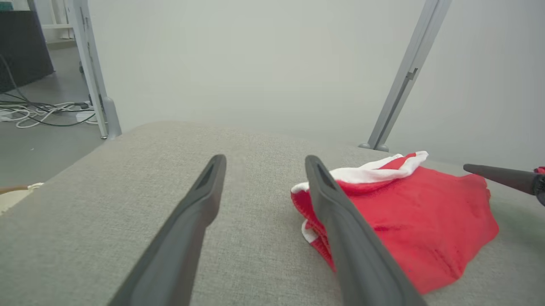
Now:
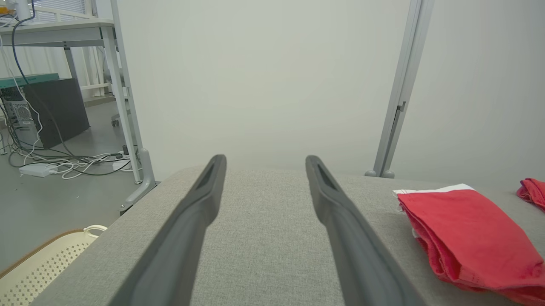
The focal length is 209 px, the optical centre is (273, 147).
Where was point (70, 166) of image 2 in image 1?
[26, 114]
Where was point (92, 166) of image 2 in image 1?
[52, 116]
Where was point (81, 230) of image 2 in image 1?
[26, 188]
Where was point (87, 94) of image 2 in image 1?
[53, 34]
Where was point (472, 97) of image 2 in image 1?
[490, 72]
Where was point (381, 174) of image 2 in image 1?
[375, 147]
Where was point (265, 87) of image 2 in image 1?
[257, 32]
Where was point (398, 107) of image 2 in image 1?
[408, 74]
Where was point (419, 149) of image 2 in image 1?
[420, 124]
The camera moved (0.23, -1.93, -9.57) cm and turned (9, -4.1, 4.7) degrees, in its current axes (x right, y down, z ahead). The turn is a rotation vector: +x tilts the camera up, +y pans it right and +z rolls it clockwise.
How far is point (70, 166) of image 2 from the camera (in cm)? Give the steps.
Same point in image 1: (26, 114)
Lens distortion: too large to triangulate
Depth ≈ 121.6 cm
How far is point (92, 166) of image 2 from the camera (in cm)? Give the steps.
Same point in image 1: (52, 116)
Lens distortion: too large to triangulate
Depth ≈ 125.1 cm
